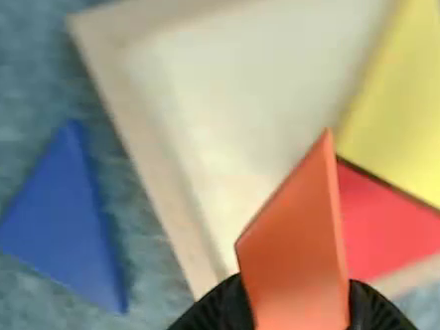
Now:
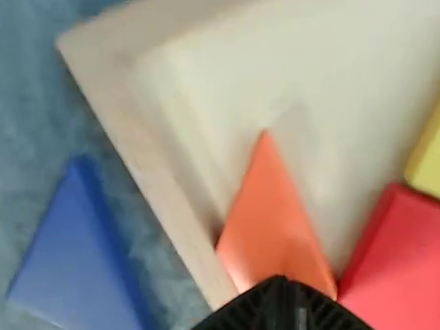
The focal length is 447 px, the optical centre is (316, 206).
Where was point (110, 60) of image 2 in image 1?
[116, 41]
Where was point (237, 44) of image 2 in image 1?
[214, 42]
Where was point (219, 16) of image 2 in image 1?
[204, 18]
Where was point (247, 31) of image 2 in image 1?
[222, 33]
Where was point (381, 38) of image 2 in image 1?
[319, 48]
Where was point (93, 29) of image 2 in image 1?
[105, 17]
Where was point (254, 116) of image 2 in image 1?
[222, 98]
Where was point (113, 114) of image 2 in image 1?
[112, 84]
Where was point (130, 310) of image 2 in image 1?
[102, 257]
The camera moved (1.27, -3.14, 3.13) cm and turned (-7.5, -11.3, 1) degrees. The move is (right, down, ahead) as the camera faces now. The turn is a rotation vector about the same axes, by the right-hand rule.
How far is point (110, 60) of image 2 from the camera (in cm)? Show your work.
In image 1: (116, 41)
Lens distortion: small
Corrected for the turn = (116, 41) rotated by (7.5, 11.3, -1) degrees = (203, -13)
Disparity in x = 203 − 110 = 93 px
Pixels from centre = 203 − 316 = -113 px
Depth = (focal length × move right − pixels from centre × move ahead) ÷ disparity = (447 × 1.27 − (-113) × 3.13) ÷ 93 = (567.69 − (-353.69)) ÷ 93 = 921.38 ÷ 93 = 9.9 cm
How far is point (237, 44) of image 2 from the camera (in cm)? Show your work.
In image 1: (214, 42)
Lens distortion: small
Corrected for the turn = (214, 42) rotated by (7.5, 11.3, -1) degrees = (297, -22)
Disparity in y = -22 − 44 = -66 px
Pixels from centre = -22 − 206 = -228 px
Depth = (focal length × move down − pixels from centre × move ahead) ÷ disparity = (447 × (-3.14) − (-228) × 3.13) ÷ (-66) = (-1403.58 − (-713.64)) ÷ (-66) = -689.94 ÷ (-66) = 10.5 cm
